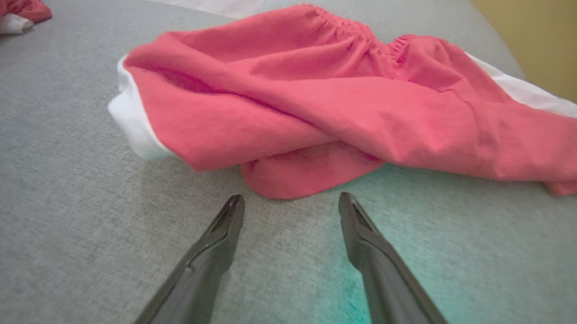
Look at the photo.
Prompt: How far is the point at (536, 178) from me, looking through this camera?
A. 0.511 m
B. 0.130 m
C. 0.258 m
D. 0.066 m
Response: B

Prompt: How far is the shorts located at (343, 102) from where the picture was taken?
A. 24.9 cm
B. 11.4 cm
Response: B

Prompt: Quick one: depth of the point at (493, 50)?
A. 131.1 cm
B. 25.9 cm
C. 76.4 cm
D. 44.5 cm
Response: D

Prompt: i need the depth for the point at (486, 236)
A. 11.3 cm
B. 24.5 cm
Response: A

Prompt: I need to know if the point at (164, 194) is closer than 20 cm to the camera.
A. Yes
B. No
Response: A

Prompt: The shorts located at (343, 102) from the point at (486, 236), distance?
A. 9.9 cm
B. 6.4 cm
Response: A

